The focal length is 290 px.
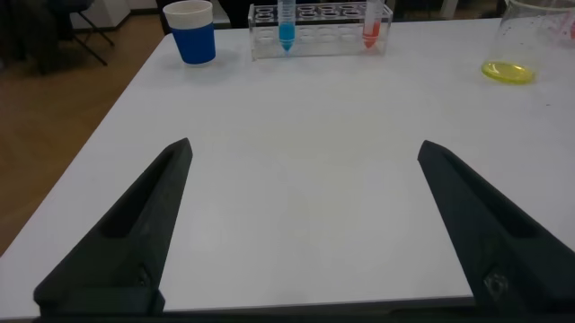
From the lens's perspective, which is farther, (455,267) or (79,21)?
(79,21)

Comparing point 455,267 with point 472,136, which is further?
point 472,136

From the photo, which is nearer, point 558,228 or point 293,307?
point 293,307

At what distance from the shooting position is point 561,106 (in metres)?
0.383

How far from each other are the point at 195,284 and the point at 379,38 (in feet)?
1.579

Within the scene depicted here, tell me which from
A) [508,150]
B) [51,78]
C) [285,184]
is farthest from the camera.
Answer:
[51,78]

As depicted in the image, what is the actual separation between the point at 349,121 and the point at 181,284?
264mm

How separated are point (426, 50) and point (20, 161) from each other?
178.3cm

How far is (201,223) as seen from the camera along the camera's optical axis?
0.858 feet

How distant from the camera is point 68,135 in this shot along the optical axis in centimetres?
155.0

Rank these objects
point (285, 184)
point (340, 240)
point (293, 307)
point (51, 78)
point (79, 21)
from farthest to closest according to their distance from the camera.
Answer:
point (79, 21), point (51, 78), point (285, 184), point (340, 240), point (293, 307)

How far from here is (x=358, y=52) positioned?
20.40 inches

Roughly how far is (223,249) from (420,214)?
0.178 metres

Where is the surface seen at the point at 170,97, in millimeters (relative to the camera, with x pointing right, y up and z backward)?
(-165, 93, -428)

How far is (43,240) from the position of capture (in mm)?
253

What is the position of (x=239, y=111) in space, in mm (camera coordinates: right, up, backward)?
(-58, 66, -394)

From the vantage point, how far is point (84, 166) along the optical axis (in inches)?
12.69

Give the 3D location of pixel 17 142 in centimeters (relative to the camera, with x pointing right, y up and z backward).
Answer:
(-139.4, 9.6, -151.3)

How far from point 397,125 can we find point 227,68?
0.293m

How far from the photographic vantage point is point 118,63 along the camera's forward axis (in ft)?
7.163

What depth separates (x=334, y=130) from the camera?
1.173 ft

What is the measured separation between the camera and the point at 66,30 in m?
2.244

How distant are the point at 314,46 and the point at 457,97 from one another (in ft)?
0.807
